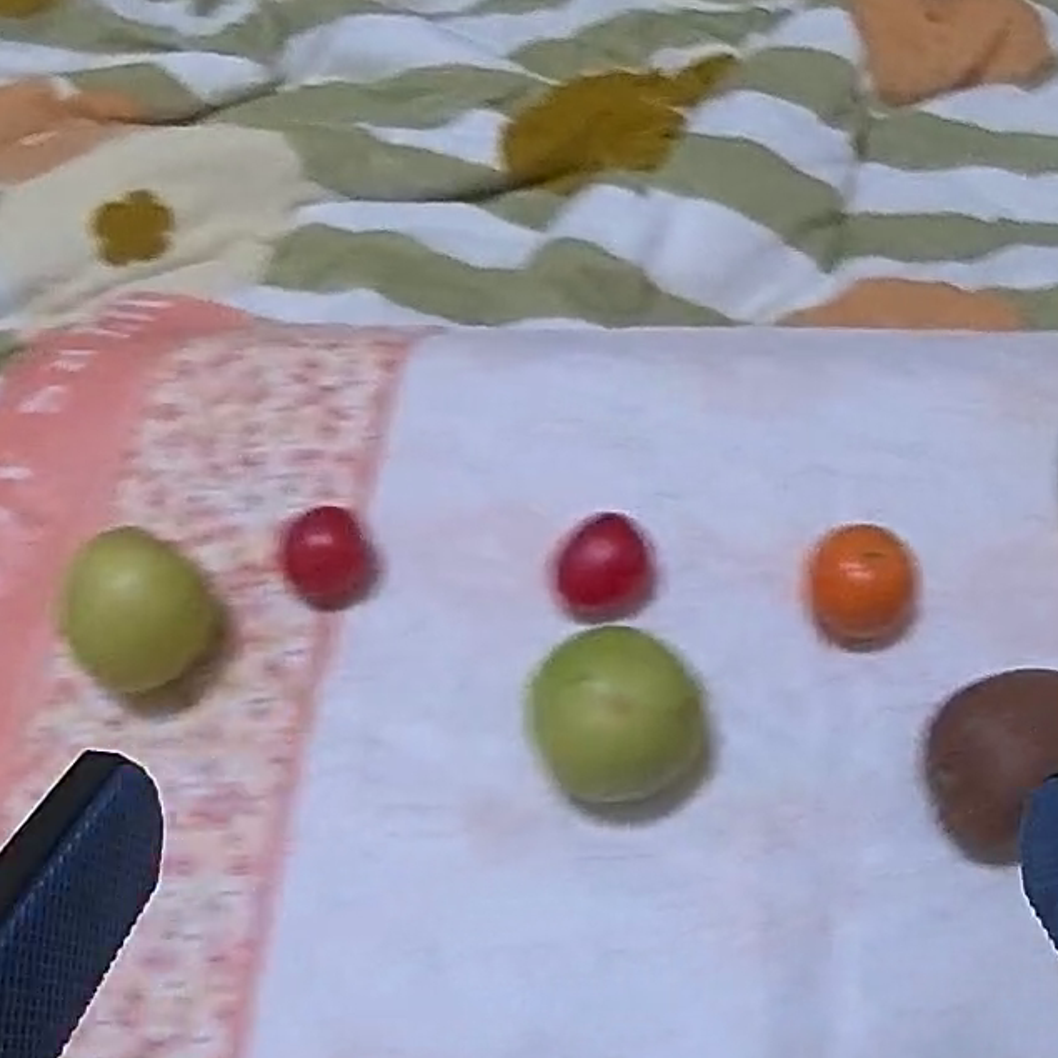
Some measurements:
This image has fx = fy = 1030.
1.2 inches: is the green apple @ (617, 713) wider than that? yes
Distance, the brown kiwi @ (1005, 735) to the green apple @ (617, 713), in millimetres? about 111 millimetres
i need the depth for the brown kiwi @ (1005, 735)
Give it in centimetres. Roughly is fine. about 27 centimetres
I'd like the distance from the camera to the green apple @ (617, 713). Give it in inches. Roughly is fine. about 11 inches
